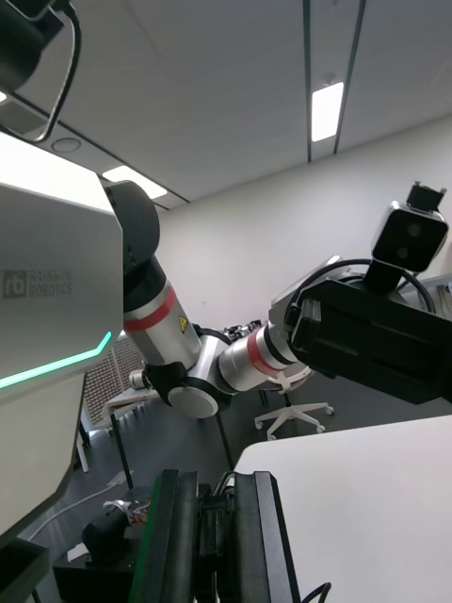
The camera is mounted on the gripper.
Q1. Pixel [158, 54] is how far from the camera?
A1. 2.56 m, roughly.

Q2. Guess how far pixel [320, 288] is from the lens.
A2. I'd estimate 0.27 m.

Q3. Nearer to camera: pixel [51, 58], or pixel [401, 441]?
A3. It looks like pixel [401, 441] is nearer.

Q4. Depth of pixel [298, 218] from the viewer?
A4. Roughly 5.30 m from the viewpoint.

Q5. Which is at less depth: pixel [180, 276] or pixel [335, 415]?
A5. Pixel [335, 415] is in front.

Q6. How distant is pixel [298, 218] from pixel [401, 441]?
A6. roughly 4.67 m

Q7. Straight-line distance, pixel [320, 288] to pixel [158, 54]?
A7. Close to 2.91 m.

